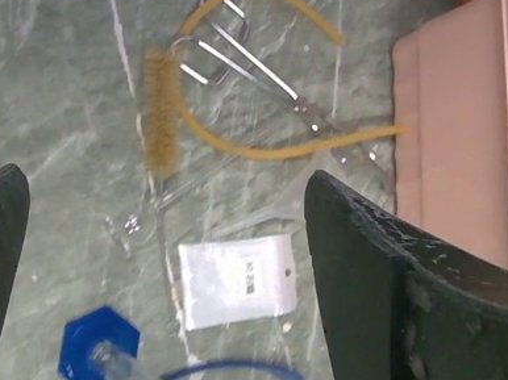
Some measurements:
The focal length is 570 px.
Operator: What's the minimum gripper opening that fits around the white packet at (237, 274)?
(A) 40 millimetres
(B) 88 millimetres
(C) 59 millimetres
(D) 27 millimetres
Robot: C
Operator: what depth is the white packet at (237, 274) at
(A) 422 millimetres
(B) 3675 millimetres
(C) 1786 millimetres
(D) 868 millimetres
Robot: A
